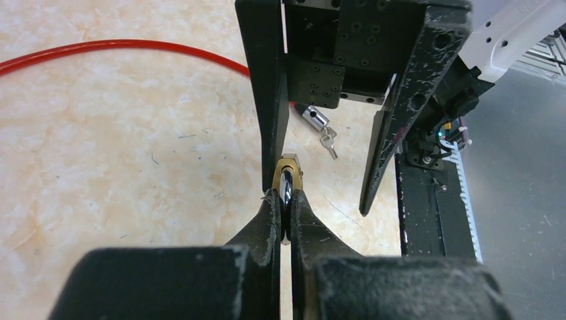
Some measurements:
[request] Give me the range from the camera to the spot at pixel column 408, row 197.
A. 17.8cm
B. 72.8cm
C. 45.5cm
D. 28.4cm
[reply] C
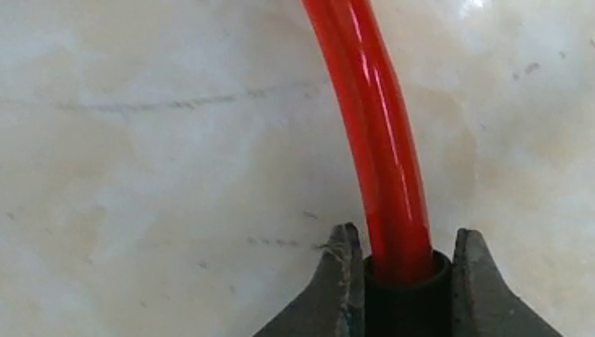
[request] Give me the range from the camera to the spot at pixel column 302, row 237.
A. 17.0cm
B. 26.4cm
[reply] A
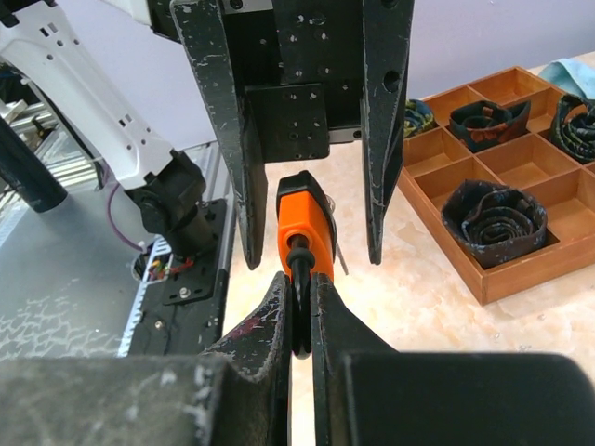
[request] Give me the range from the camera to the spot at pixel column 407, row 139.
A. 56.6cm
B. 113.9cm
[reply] A
